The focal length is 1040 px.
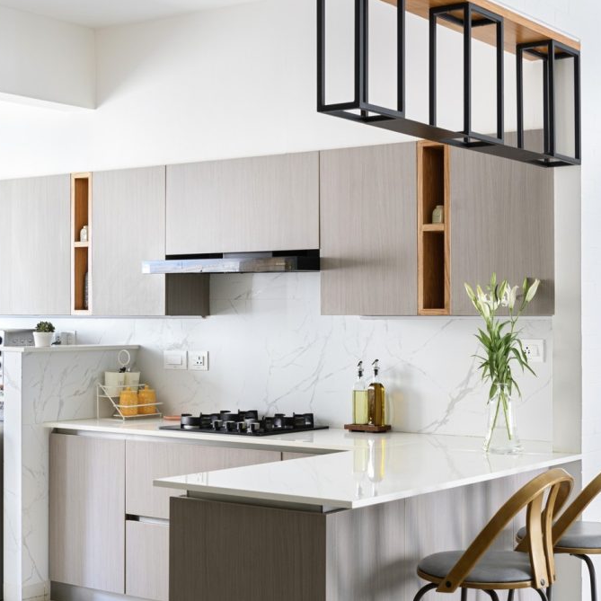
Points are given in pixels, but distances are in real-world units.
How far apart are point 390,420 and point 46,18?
2802mm

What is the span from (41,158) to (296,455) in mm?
2566

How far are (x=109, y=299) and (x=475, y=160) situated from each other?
7.23ft

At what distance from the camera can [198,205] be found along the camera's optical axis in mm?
5245

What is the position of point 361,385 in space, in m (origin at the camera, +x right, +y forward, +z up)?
(0.29, 4.94, -0.41)

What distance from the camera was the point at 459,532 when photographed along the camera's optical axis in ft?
11.8

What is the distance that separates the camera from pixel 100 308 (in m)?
5.59

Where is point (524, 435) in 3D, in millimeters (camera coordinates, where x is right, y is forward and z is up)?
(972, 4474, -585)

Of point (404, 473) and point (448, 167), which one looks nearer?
point (404, 473)

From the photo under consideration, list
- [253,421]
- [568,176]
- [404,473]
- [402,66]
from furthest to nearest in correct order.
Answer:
[253,421] > [568,176] > [404,473] > [402,66]

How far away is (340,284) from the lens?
15.5 ft

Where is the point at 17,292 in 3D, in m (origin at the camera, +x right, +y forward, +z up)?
(-1.59, 6.00, 0.04)

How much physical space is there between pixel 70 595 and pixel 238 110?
2.57 metres

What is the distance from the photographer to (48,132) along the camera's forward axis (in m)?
5.99

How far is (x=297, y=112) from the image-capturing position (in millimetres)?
5027

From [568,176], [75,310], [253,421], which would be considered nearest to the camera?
[568,176]

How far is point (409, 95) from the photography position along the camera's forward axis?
4.62 metres

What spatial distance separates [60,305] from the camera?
5795 millimetres

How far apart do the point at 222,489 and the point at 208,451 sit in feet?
5.53

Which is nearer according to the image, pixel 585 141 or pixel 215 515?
pixel 215 515

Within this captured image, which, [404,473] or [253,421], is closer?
[404,473]

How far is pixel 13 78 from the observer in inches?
217

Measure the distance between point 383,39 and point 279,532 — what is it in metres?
2.54
